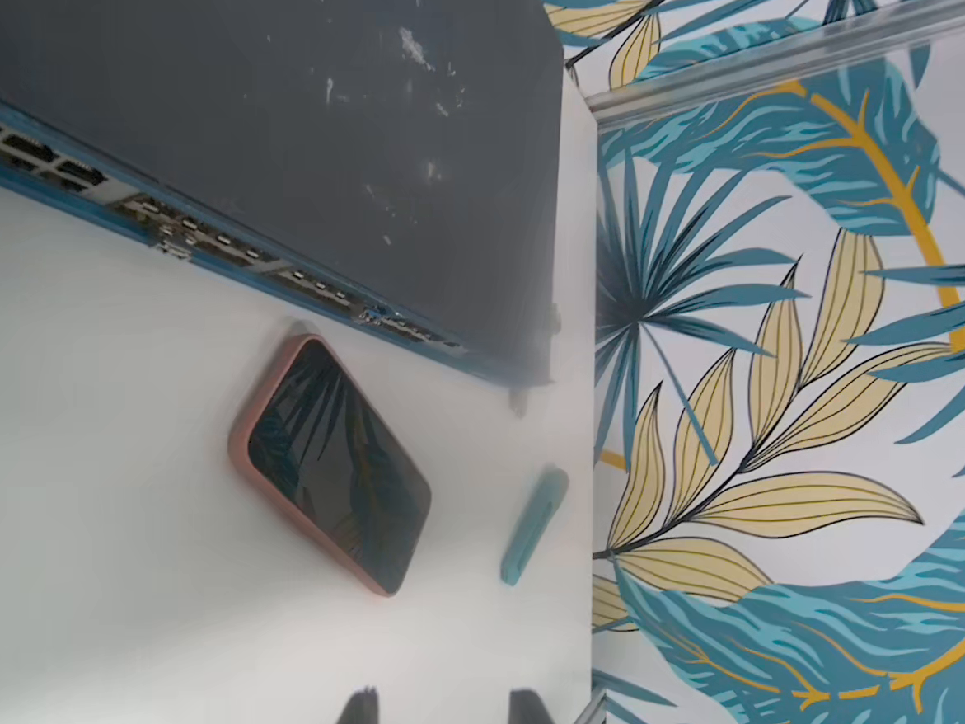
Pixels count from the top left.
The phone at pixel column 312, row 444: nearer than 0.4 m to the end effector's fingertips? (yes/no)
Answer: yes
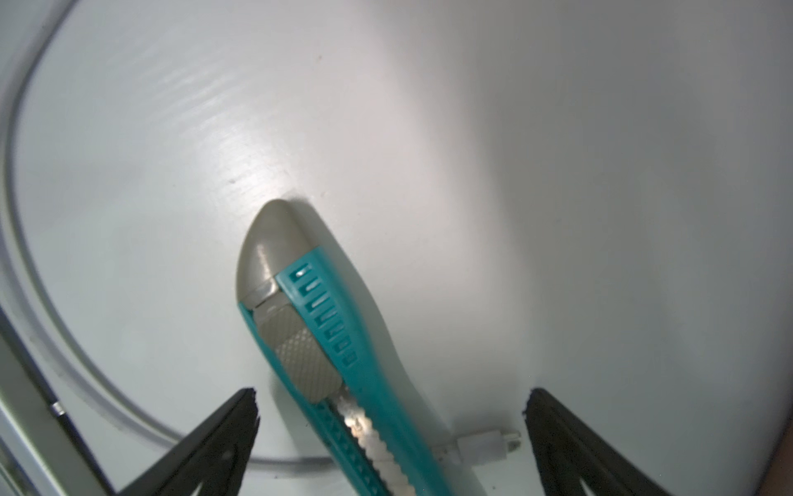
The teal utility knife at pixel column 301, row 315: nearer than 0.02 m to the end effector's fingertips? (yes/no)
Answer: no
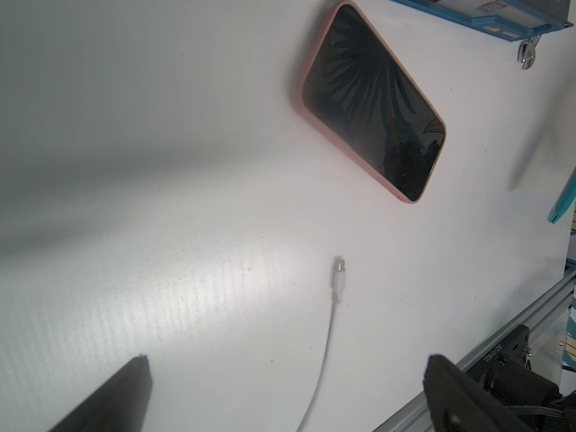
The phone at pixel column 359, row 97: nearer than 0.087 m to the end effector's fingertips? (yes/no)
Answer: no
